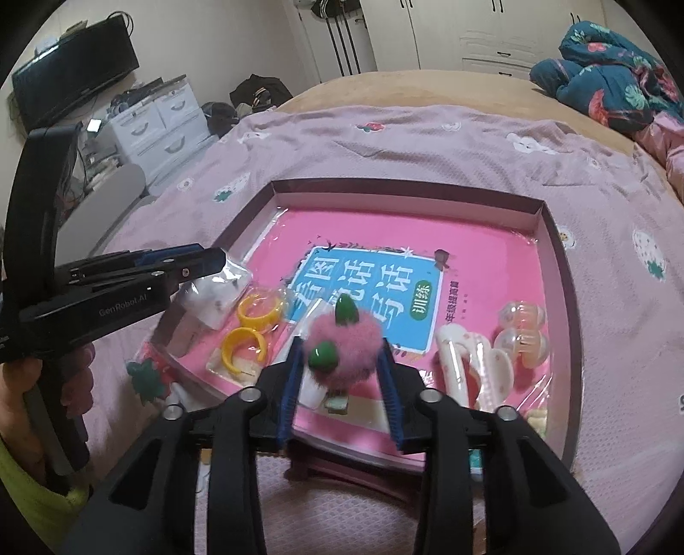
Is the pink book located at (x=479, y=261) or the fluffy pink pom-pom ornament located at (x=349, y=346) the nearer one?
The fluffy pink pom-pom ornament.

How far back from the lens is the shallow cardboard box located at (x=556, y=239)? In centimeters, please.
Roughly 15.9 cm.

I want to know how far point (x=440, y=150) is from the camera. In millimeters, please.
Roughly 306 mm.

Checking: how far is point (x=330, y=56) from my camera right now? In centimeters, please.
Roughly 223.5 cm.

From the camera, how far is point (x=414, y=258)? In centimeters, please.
Roughly 21.5 cm.

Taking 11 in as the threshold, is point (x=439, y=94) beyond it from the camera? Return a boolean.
True

